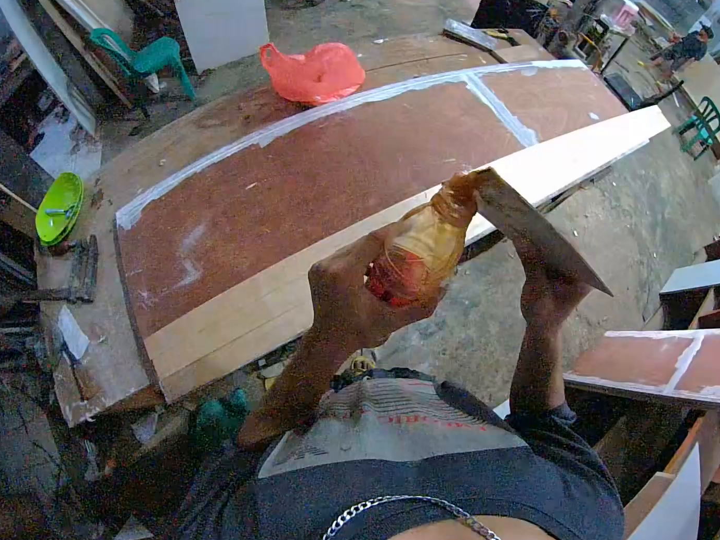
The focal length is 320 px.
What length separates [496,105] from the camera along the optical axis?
805mm

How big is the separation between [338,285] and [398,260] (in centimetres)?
5.7

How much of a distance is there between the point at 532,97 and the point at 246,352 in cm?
110.4

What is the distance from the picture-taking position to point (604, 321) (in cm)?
152.1

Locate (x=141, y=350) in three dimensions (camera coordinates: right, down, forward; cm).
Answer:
(-49.0, 17.1, 57.5)

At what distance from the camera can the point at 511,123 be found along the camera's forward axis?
0.786 m

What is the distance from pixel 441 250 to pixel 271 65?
2.255 feet

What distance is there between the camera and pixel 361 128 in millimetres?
745

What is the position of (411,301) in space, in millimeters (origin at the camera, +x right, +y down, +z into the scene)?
(45, 27, 278)

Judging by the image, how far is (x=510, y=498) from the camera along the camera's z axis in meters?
0.224

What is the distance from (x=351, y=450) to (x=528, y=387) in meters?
0.224

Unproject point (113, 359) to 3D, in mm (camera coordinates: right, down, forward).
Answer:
(-592, 203, 571)

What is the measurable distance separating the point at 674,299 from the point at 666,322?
223 mm

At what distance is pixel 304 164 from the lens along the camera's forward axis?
27.67 inches

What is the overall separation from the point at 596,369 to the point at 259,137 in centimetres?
171.8

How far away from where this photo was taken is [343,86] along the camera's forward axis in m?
0.765

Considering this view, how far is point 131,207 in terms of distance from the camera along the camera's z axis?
0.650 metres

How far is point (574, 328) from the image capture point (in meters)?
1.436
